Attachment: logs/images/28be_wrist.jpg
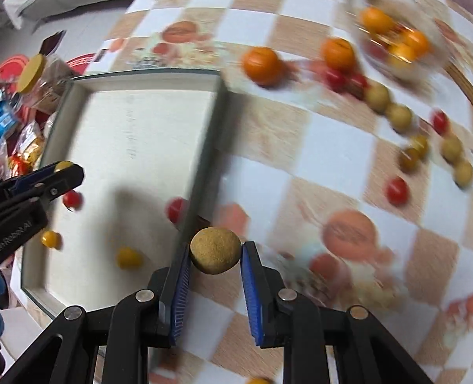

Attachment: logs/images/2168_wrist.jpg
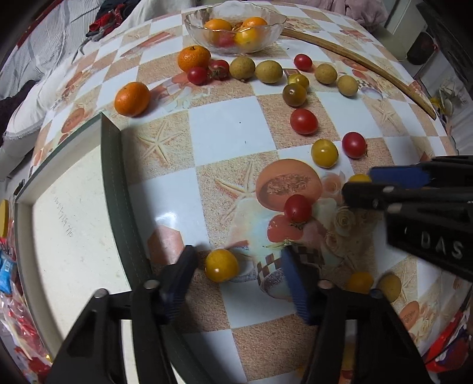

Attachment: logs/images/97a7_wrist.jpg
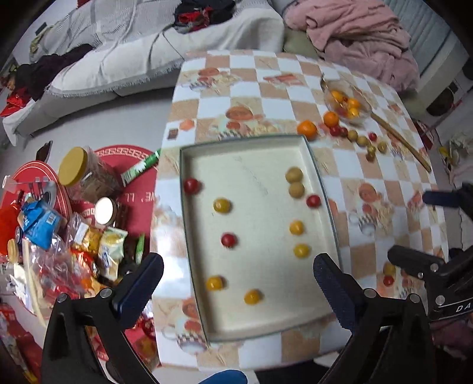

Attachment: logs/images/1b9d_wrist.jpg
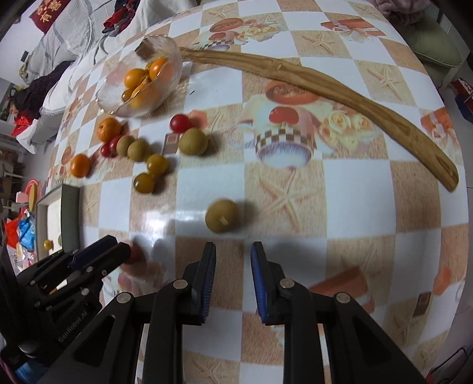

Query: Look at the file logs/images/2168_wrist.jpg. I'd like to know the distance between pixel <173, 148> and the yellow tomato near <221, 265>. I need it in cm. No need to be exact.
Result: As the crow flies, pixel <173, 148> to the yellow tomato near <221, 265> is 10 centimeters.
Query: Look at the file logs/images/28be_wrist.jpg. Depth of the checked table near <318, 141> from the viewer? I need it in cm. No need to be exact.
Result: Measured from the camera, the checked table near <318, 141> is 20 centimeters away.
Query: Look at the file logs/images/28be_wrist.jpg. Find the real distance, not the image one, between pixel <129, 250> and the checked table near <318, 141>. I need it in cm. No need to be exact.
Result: As the crow flies, pixel <129, 250> to the checked table near <318, 141> is 19 centimeters.
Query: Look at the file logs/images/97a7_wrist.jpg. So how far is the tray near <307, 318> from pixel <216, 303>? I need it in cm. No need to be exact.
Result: Straight-line distance, the tray near <307, 318> to pixel <216, 303>: 13 centimeters.
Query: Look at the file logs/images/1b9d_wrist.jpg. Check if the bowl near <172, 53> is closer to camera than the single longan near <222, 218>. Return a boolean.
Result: False
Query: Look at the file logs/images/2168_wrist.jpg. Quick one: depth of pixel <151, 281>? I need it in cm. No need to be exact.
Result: Looking through the camera, pixel <151, 281> is about 7 centimeters away.
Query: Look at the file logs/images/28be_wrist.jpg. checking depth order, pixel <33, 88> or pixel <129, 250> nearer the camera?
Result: Comparing pixel <33, 88> with pixel <129, 250>, the nearer to the camera is pixel <129, 250>.
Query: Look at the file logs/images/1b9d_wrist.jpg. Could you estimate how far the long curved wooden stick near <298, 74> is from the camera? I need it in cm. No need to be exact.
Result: The camera is separated from the long curved wooden stick near <298, 74> by 15 centimeters.
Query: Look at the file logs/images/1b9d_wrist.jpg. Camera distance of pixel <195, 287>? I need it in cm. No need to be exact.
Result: Pixel <195, 287> appears at a camera distance of 7 centimeters.
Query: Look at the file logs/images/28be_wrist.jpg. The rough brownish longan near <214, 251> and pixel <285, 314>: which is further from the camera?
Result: Between the rough brownish longan near <214, 251> and pixel <285, 314>, the more distant from the lens is the rough brownish longan near <214, 251>.
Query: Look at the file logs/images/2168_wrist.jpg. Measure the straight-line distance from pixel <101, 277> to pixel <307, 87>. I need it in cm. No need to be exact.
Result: From pixel <101, 277> to pixel <307, 87> it is 27 centimeters.
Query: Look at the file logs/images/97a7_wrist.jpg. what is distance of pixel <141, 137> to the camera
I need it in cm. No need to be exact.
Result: The distance between the camera and pixel <141, 137> comes out to 94 centimeters.
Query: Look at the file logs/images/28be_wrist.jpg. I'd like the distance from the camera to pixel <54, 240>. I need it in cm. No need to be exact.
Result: The depth of pixel <54, 240> is 22 centimeters.
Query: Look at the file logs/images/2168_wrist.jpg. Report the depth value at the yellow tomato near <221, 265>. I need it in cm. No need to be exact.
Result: The z-distance from the camera to the yellow tomato near <221, 265> is 11 centimeters.
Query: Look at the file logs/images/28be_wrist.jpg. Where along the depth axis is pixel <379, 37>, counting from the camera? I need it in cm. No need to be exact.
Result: Looking through the camera, pixel <379, 37> is about 19 centimeters away.
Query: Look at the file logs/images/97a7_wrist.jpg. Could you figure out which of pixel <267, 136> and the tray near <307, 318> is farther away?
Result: Measured from the camera, the farther of pixel <267, 136> and the tray near <307, 318> is pixel <267, 136>.
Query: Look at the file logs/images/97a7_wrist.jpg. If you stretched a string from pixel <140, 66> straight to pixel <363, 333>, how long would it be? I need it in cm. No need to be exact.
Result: The vector from pixel <140, 66> to pixel <363, 333> has a length of 111 centimeters.
